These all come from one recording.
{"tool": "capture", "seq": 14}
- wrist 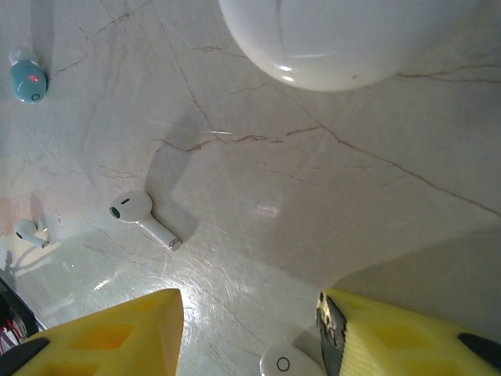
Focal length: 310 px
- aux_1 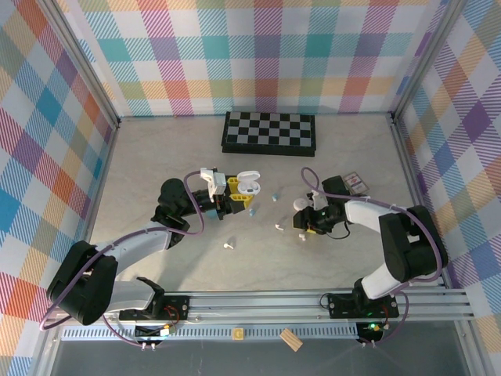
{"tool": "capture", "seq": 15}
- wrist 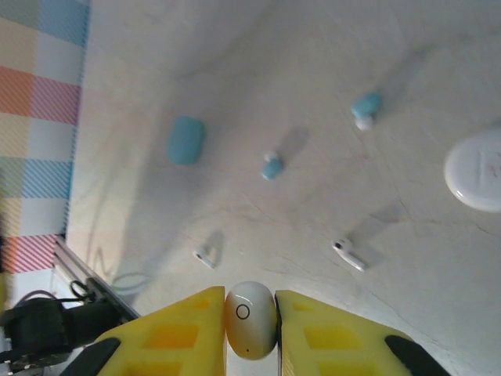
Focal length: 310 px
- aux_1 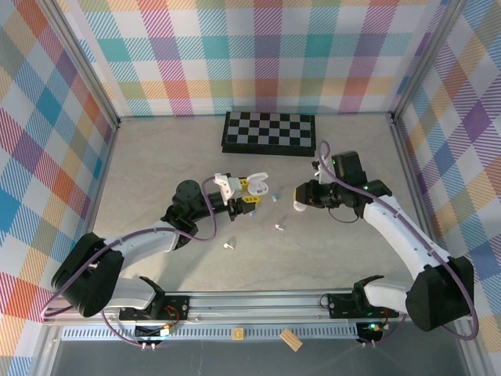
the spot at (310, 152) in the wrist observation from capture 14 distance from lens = 8.0 cm
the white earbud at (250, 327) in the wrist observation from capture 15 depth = 7.9 cm
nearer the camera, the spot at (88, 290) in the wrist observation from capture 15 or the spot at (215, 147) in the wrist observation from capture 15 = the spot at (215, 147) in the wrist observation from capture 15
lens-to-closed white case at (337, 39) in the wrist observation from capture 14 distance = 4.9 cm
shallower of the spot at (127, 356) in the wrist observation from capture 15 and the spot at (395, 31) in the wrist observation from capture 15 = the spot at (127, 356) in the wrist observation from capture 15
